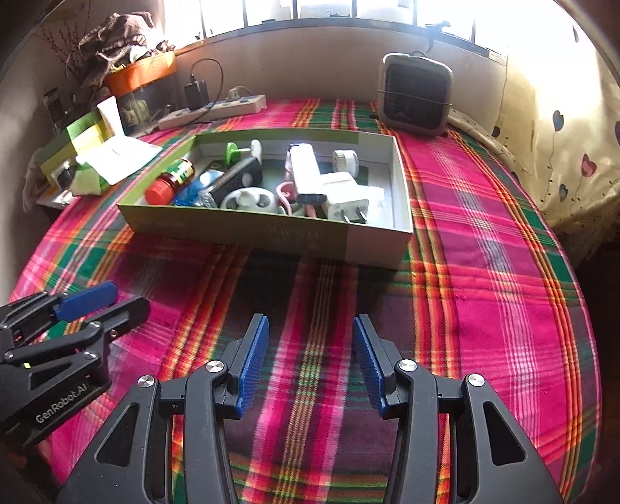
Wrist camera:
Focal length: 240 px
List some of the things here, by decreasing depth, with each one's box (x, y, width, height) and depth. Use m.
white power adapter: [226, 86, 27, 16]; 0.409 m
white power strip: [157, 95, 110, 34]; 0.390 m
black power adapter: [184, 74, 26, 36]; 0.381 m
small space heater: [378, 52, 75, 84]; 0.263 m
green plastic object: [226, 142, 15, 26]; 0.218 m
blue plastic package: [174, 169, 50, 38]; 0.192 m
red-capped bottle: [145, 159, 50, 46]; 0.188 m
white plastic device: [286, 143, 41, 63]; 0.183 m
white plastic device: [220, 187, 58, 26]; 0.169 m
white power adapter: [320, 172, 49, 52]; 0.166 m
green cardboard box: [119, 129, 294, 140]; 0.135 m

